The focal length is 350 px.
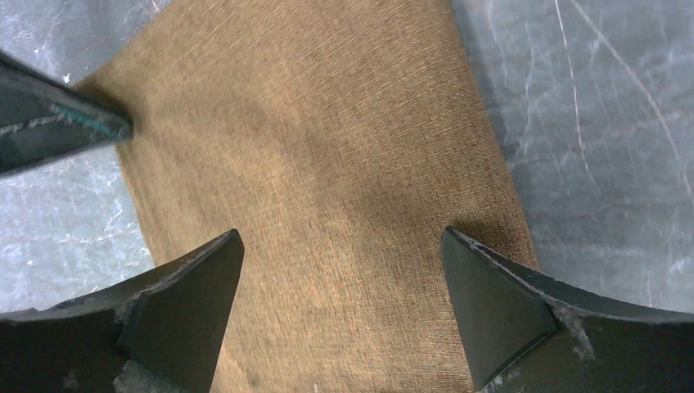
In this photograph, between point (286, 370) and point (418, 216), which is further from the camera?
point (286, 370)

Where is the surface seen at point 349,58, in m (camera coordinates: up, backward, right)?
(0.062, -0.158, 0.002)

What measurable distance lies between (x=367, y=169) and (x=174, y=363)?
10.9 centimetres

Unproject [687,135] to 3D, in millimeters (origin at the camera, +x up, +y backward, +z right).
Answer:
(20, -113, 110)

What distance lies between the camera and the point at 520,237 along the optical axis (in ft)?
0.45

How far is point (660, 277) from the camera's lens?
123 millimetres

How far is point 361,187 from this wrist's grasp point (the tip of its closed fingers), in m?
0.03

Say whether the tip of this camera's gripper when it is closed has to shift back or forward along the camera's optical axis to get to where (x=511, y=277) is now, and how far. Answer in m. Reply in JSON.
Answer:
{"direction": "back", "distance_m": 0.058}

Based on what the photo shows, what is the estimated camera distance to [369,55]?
154 mm

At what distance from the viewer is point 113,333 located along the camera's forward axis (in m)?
0.07

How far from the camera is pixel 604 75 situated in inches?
4.72

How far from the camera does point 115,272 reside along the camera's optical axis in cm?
29.7

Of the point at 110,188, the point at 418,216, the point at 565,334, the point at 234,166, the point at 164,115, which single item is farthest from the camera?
the point at 110,188

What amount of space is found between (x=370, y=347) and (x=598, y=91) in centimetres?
14.8

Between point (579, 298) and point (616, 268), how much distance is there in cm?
6.9

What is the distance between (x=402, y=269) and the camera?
16.6cm

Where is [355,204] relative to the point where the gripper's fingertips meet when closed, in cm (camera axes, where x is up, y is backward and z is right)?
(1.4, -2.5, 0.7)

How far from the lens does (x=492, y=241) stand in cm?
14.3

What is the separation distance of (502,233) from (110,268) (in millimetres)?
313

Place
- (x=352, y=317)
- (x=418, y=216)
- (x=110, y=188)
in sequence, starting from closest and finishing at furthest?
(x=418, y=216) < (x=352, y=317) < (x=110, y=188)

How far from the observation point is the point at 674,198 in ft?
0.39

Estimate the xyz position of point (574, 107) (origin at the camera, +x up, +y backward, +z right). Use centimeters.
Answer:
(3.2, -12.6, 8.2)

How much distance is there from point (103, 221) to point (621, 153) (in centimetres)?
34.4

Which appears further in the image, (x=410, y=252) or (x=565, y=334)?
(x=410, y=252)

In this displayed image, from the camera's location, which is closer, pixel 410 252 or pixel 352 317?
pixel 410 252

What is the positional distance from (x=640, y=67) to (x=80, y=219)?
38.9 cm

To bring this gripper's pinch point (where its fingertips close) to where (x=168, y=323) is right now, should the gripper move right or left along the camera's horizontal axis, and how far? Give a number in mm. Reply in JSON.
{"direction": "left", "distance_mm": 42}
